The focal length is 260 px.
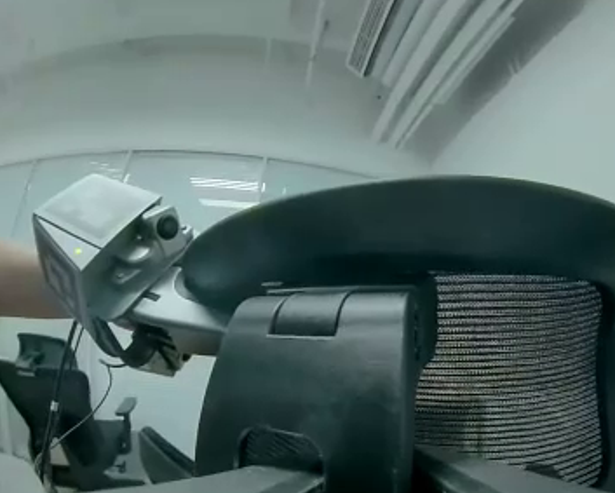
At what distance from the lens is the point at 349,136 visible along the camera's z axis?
216.6 cm

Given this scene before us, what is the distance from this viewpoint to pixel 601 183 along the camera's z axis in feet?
2.013

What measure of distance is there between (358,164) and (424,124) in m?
0.961

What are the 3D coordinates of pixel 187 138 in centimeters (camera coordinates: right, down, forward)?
(-92.5, -82.6, 203.9)

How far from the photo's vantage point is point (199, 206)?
1.909 metres

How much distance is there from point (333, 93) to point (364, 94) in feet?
0.939

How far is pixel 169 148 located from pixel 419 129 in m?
2.060

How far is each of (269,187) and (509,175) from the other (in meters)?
1.559

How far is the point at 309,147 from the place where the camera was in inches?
82.64

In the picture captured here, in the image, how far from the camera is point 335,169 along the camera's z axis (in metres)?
2.066

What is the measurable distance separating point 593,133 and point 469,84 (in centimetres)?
129.4

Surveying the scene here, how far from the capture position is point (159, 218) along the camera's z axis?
19.7 cm

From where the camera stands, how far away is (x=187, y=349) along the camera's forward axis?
19.5cm

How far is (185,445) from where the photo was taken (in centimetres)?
141.9

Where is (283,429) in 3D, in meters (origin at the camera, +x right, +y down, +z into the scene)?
(-0.011, 0.059, 0.076)

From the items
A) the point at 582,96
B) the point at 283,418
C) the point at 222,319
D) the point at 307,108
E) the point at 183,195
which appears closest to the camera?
the point at 283,418

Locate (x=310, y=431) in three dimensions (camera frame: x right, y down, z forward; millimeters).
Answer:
(-2, 57, 71)

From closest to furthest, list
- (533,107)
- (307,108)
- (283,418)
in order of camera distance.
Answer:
(283,418) → (533,107) → (307,108)

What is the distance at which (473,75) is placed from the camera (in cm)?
166.5

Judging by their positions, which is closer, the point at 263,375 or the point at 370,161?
the point at 263,375

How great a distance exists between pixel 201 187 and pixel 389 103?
4.765 ft

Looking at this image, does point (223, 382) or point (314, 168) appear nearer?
point (223, 382)

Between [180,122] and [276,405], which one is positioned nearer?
[276,405]
